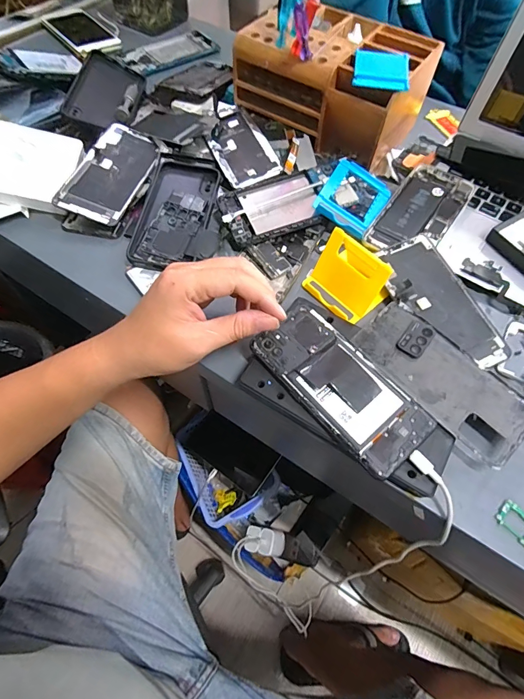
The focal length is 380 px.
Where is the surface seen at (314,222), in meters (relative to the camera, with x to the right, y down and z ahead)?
(0.060, -0.144, 0.429)

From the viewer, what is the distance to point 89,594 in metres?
0.44

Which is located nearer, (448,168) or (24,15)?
(448,168)

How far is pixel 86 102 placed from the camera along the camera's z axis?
1.646 ft

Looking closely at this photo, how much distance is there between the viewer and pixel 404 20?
658 mm

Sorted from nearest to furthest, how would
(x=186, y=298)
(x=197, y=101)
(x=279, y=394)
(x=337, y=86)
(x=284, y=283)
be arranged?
1. (x=186, y=298)
2. (x=279, y=394)
3. (x=284, y=283)
4. (x=337, y=86)
5. (x=197, y=101)

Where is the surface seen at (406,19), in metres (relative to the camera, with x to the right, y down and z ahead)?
(0.253, -0.576, 0.657)

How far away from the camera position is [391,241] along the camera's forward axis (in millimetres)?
409

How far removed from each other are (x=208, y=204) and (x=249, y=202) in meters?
0.05

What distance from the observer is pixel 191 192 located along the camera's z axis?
0.43 metres

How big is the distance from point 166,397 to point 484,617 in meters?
0.82

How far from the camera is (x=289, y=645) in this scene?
31.65 inches

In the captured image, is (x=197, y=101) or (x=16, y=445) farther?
(x=197, y=101)

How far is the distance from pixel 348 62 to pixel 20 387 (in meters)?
0.48

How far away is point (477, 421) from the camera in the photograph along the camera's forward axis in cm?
33.0

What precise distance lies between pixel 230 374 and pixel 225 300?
2.82 inches

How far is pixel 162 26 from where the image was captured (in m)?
0.66

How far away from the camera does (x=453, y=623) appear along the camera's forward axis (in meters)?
0.84

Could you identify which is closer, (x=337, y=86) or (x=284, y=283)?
(x=284, y=283)

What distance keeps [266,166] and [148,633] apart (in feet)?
1.85

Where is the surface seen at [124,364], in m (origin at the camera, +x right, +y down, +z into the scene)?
(-0.111, 0.012, 0.306)

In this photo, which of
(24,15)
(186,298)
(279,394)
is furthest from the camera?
(24,15)

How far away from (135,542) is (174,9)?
85.7cm
